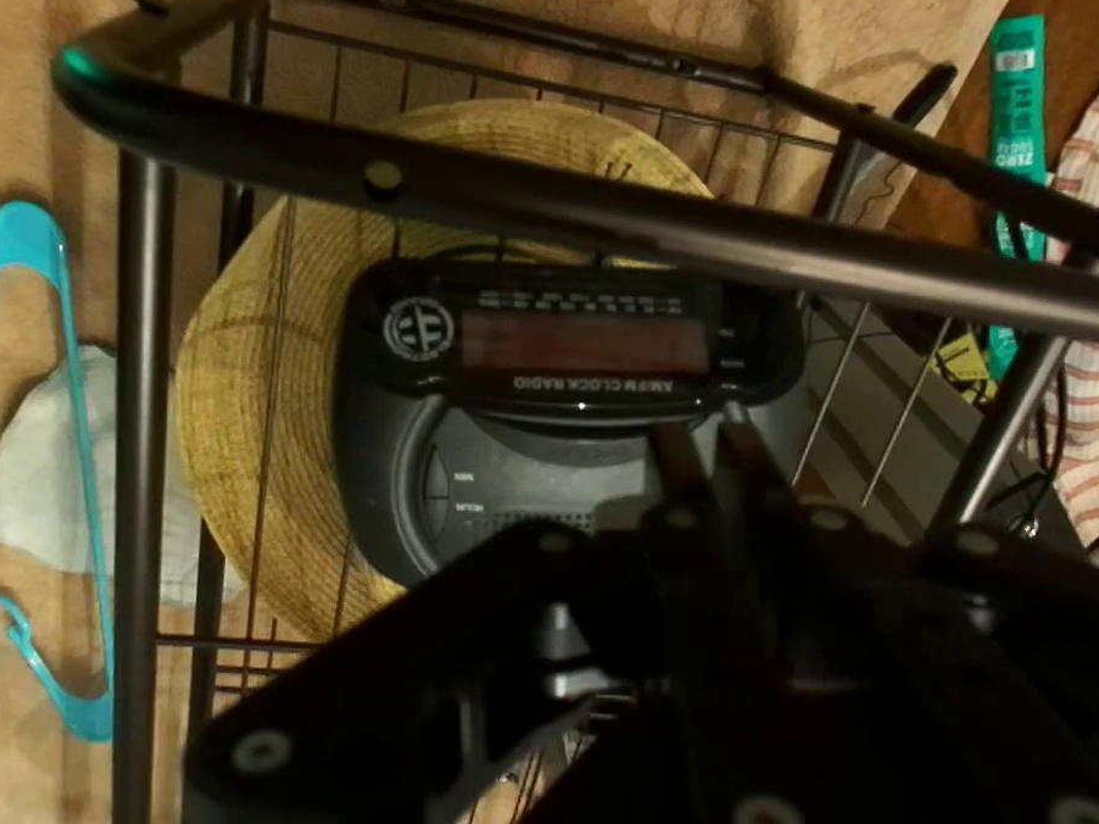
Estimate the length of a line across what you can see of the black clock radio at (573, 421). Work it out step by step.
Actual size ≈ 13.7 cm
Opposite edges: (332, 421), (808, 421)
Size in the image = 808 − 332 = 476 px
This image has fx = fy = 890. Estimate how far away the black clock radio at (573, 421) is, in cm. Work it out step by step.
Distance from the camera = focal length × actual size ÷ size in the image = 890 × 13.7 ÷ 476 = 25.6 cm
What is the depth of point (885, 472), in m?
0.455
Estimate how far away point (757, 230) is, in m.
0.179
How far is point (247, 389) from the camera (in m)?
0.460
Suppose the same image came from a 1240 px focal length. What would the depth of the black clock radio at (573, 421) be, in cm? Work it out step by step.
Distance from the camera = focal length × actual size ÷ size in the image = 1240 × 13.7 ÷ 476 = 35.7 cm
